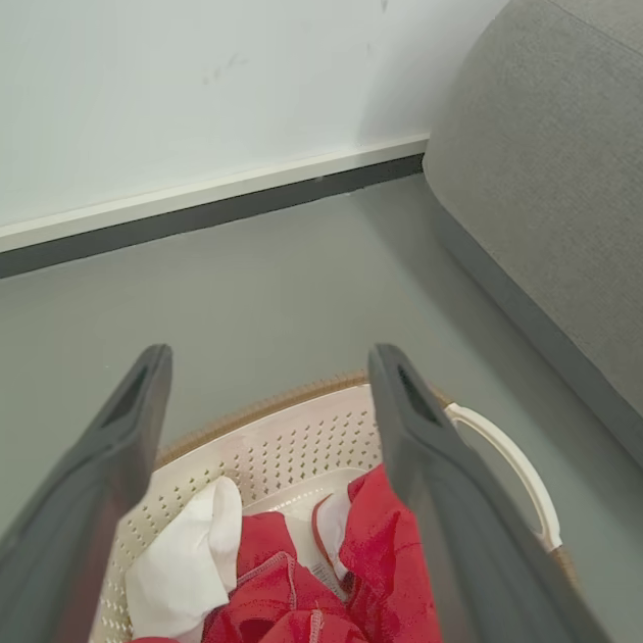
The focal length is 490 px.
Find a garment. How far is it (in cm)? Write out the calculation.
Location: (182, 570)
Opposite edges: (155, 540), (230, 589)
Size in pixels = sqrt((230 - 155)**2 + (589 - 540)**2) = 90 px
True size ~ 6.4 cm
Distance from the camera = focal length * true size / size in pixels = 490 * 6.4 / 90 = 34.8 cm
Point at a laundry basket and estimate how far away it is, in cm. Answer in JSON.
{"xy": [295, 445], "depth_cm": 40.8}
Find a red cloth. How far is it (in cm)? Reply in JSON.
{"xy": [391, 600], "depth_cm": 31.1}
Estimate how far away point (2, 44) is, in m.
0.40
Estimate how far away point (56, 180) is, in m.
0.52
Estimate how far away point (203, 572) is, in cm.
34.7
